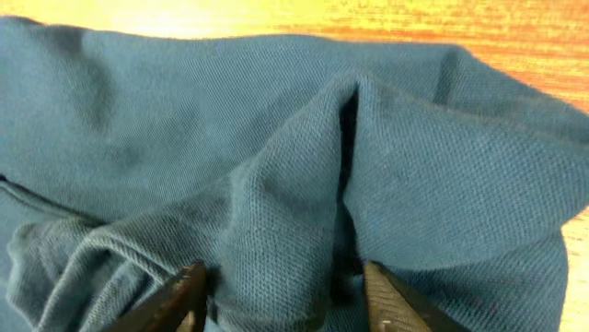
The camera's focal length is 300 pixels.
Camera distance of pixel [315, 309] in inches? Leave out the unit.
3.6

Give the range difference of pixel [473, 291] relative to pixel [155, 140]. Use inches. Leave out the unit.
-2.0

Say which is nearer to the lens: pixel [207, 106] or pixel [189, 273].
pixel [189, 273]

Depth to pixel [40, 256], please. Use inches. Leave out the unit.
5.2

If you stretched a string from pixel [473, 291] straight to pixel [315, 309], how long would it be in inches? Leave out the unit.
2.0

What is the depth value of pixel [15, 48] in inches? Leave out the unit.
6.1

